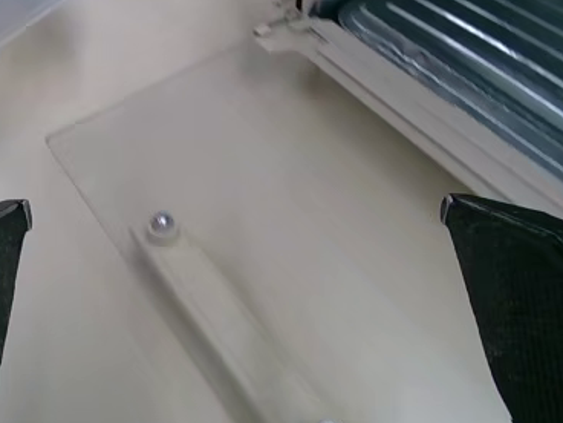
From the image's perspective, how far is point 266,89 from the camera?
1.028 feet

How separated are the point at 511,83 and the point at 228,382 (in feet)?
0.558

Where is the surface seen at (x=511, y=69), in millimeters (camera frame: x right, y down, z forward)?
(99, -61, 267)

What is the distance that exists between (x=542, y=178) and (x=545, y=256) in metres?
0.162

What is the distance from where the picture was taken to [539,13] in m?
0.289

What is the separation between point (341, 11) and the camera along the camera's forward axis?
298mm

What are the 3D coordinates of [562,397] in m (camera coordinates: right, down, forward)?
(0.032, 0.021, 0.075)

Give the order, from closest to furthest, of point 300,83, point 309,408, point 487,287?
point 487,287 → point 309,408 → point 300,83

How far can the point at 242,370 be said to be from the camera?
222 millimetres

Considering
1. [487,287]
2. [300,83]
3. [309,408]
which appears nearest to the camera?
[487,287]

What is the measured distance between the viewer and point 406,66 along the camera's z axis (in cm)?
27.3

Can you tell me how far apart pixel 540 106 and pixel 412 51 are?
59mm

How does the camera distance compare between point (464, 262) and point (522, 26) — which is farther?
point (522, 26)

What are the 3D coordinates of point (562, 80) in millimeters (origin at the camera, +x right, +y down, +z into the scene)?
(117, -55, 263)

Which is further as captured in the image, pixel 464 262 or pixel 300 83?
pixel 300 83

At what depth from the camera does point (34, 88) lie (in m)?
0.316

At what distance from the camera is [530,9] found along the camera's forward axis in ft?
0.952

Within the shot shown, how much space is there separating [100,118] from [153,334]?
124 mm

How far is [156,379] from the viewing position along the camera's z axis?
22.8cm

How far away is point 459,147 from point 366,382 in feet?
0.319

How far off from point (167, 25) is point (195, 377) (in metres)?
0.208

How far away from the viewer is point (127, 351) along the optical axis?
234 millimetres
